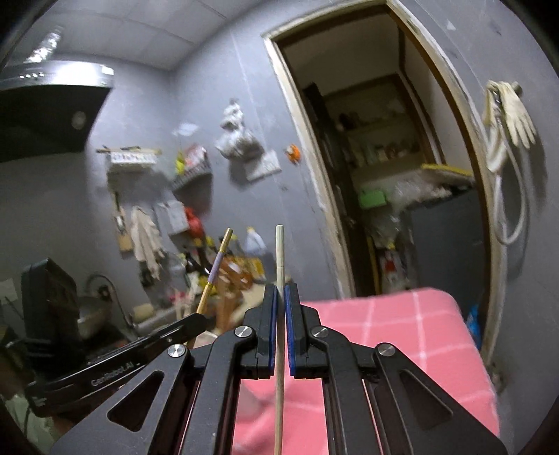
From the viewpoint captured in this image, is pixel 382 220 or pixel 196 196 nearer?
pixel 196 196

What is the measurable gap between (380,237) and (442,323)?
174.1 cm

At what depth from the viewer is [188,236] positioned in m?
1.132

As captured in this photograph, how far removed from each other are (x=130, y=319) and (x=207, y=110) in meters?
1.098

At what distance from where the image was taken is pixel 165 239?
100.6 cm

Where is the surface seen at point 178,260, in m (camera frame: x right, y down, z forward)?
(-0.523, 0.141, 1.041)

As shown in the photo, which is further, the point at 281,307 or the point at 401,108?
the point at 401,108

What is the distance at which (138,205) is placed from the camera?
0.898 m

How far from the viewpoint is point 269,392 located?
0.276m

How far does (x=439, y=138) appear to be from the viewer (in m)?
1.260

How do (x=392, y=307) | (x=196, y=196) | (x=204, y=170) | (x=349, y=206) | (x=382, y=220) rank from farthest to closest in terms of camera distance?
(x=382, y=220) → (x=349, y=206) → (x=196, y=196) → (x=204, y=170) → (x=392, y=307)

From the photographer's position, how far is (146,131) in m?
0.969

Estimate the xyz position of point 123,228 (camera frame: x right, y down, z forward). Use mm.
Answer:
(-710, -23, 807)

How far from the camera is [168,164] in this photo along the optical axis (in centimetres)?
109.7

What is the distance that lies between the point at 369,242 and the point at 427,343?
62.21 inches

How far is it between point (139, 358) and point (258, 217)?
2.943 feet

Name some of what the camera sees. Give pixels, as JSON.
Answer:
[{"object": "pale chopstick", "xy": [280, 266]}]

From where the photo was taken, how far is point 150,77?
0.980 meters
